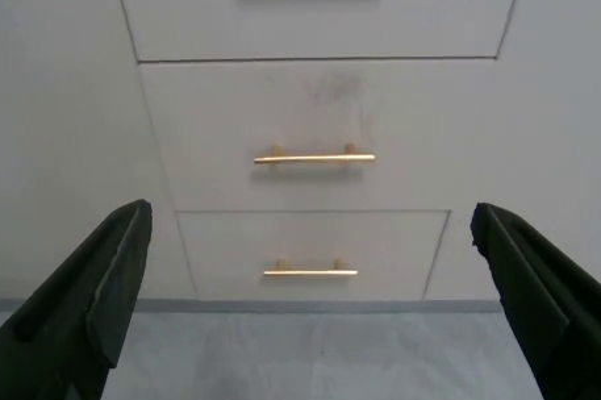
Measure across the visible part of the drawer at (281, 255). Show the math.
Real size: about 41.1 cm
Endpoints: (188, 255), (433, 255)
Apparent size = 433 - 188 = 245 px
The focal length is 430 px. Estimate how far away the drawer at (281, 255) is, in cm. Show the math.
Depth = focal length * real size / apparent size = 430 * 41.1 / 245 = 72.1 cm
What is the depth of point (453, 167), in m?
0.593
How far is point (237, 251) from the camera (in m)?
0.718
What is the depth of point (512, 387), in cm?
70.1
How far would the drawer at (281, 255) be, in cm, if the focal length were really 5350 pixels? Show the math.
Depth = focal length * real size / apparent size = 5350 * 41.1 / 245 = 897.5 cm
